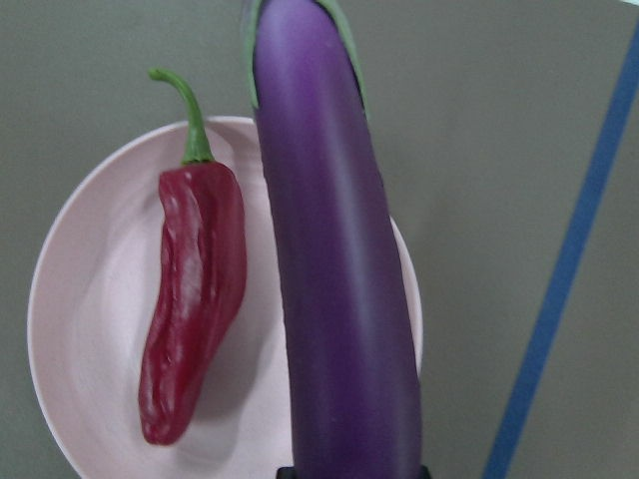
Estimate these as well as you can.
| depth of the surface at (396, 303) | 11 centimetres |
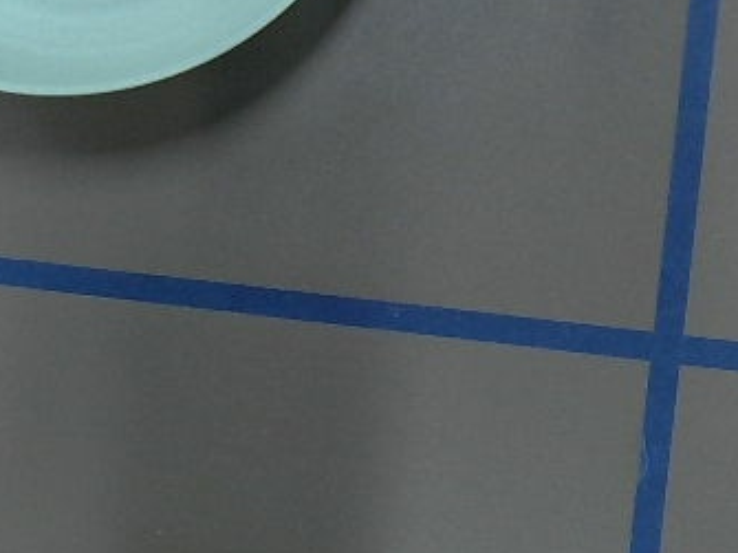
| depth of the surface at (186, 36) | 35 centimetres |
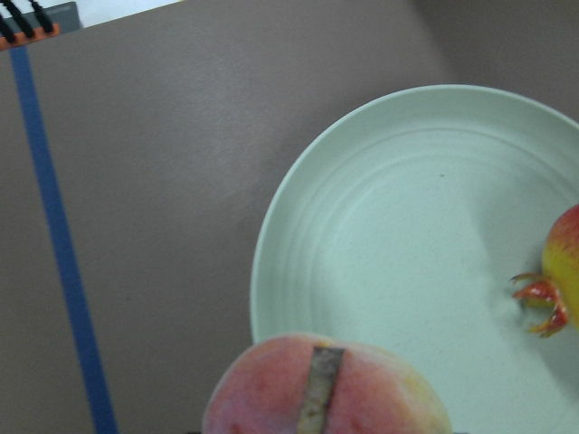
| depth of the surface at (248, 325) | 23 centimetres |
